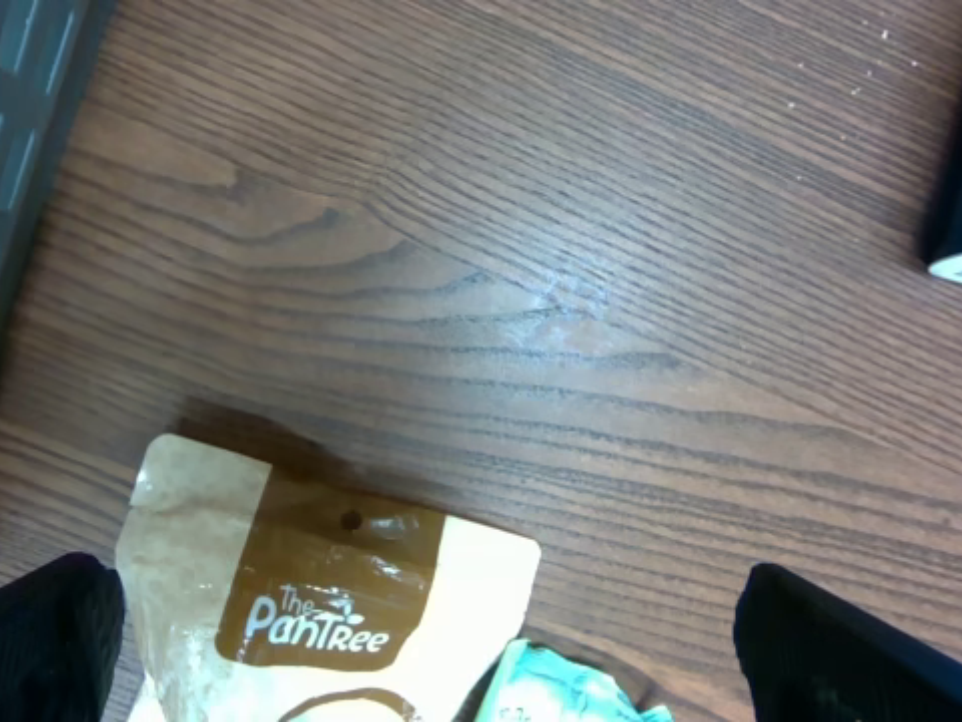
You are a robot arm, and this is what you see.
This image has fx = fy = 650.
how far left or right do the fingers have to go to be in line with the packet at (327, 600)
No need to be exact.
3 cm to the left.
please estimate depth for the packet at (327, 600)
No need to be exact.
23 cm.
In the wrist camera's image, what's the vertical gap between the packet at (327, 600) and the gripper's pointing direction? No need to be exact.
10 cm down.
